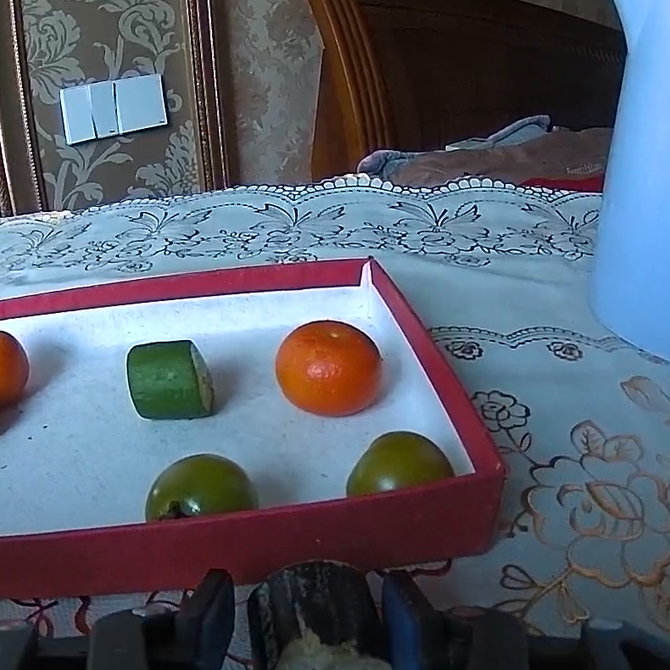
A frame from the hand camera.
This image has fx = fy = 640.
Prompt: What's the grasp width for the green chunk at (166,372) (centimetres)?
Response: 3.4 centimetres or so.

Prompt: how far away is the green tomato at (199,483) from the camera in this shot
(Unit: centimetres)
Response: Its depth is about 18.4 centimetres.

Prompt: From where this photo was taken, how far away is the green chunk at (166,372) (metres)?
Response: The camera is 0.249 metres from the green chunk at (166,372).

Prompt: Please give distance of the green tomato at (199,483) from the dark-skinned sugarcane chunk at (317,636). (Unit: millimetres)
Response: It's about 78 millimetres.

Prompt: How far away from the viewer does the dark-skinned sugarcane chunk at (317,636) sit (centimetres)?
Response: Close to 11.7 centimetres.

